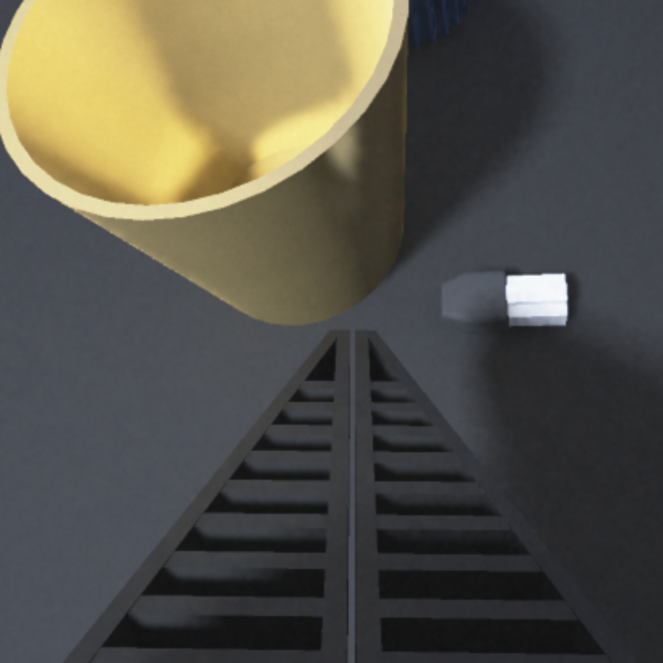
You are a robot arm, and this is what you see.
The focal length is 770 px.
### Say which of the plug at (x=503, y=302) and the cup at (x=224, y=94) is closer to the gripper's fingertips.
plug

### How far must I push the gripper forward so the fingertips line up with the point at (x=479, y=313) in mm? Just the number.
60

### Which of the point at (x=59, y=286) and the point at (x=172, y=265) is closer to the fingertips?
point at (x=172, y=265)

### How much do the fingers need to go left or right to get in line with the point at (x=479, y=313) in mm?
33 right

